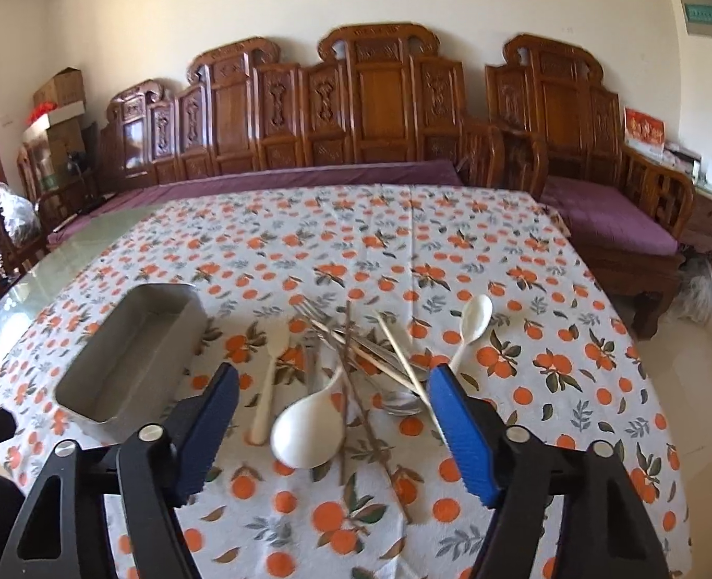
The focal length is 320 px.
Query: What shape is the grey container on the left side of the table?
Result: It is a rectangular, open-topped container with rounded corners.
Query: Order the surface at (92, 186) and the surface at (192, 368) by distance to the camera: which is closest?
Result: surface at (192, 368)
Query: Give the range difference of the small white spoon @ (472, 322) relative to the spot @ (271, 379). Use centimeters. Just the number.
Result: 4.9
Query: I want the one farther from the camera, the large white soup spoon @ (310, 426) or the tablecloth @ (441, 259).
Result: tablecloth
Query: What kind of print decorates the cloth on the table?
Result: It has a print of orange fruits and green-grey leaves on a white background.
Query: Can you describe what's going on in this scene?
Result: A cloth-covered table holds a loose pile of utensils, including spoons, forks and chopsticks, beside an empty grey container. Two black grippers with blue pads reach in from the bottom of the view. Behind the table are carved wooden seats with purple cushions against a pale wall.
